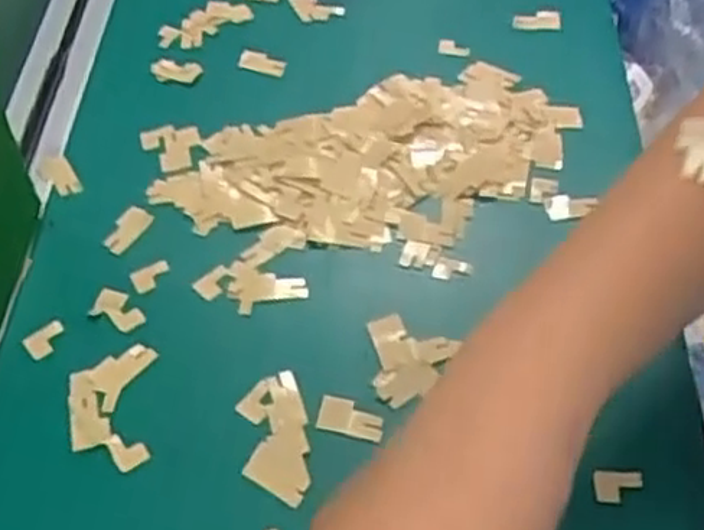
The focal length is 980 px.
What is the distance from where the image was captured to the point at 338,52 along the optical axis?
57.5 centimetres

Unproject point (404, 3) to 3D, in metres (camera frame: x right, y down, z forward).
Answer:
(0.032, -0.162, 0.601)

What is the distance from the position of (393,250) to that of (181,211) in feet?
0.354

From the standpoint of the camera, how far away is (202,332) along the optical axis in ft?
1.443

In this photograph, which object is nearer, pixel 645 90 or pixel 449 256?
pixel 449 256

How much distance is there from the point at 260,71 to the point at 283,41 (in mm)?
32

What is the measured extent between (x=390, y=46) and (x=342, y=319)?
208 millimetres

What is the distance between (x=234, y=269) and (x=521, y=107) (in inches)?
7.02

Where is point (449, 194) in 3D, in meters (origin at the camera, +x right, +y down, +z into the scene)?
(0.048, -0.035, 0.484)

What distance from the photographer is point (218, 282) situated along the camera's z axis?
456 mm

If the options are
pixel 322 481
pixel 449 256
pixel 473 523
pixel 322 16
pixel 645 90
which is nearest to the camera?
pixel 473 523

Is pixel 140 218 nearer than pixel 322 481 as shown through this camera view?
No

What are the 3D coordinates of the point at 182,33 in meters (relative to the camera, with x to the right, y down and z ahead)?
(-0.101, -0.137, 0.575)

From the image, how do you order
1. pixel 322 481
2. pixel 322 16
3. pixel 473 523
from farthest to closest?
pixel 322 16
pixel 322 481
pixel 473 523

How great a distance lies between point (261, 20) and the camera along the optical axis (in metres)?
0.582

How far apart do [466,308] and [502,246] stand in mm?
39

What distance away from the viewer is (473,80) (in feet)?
1.763

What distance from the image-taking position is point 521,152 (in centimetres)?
50.3

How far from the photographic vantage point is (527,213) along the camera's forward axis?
47.7cm

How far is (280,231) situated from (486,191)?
4.09 inches

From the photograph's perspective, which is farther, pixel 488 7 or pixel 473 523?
pixel 488 7

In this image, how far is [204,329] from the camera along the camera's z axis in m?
0.440

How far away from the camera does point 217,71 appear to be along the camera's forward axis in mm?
556
